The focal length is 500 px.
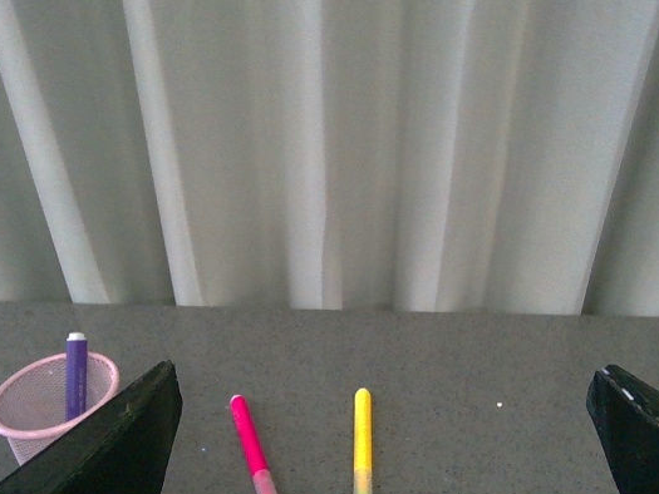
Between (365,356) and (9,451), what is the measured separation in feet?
1.169

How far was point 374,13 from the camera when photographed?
521 millimetres

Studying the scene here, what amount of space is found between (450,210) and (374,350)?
0.184 meters

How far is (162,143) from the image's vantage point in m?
0.545

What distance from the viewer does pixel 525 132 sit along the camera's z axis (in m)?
0.571

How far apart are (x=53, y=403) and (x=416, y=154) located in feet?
1.436

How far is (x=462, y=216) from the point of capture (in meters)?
0.598

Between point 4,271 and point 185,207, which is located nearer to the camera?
point 185,207

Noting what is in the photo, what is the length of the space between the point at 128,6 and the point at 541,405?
21.87 inches

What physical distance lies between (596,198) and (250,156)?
1.329 feet

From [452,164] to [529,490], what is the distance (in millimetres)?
331

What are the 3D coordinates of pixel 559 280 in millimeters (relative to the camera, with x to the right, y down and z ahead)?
(290, 42, 623)

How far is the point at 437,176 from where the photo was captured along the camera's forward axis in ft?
1.867

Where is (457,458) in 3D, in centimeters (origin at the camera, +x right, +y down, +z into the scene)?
(11.3, 18.7, 43.0)

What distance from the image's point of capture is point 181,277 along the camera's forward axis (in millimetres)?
642

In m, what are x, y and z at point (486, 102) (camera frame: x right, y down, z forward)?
(0.170, -0.157, 0.544)

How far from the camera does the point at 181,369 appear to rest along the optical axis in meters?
0.547

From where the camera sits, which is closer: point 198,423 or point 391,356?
point 198,423

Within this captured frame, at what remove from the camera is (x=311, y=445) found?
44.6 cm

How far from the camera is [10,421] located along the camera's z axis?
363 millimetres

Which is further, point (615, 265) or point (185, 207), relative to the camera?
point (615, 265)

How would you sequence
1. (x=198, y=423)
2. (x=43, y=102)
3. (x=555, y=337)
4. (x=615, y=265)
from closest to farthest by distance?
(x=198, y=423)
(x=43, y=102)
(x=555, y=337)
(x=615, y=265)

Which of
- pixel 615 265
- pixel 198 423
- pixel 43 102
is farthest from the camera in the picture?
pixel 615 265
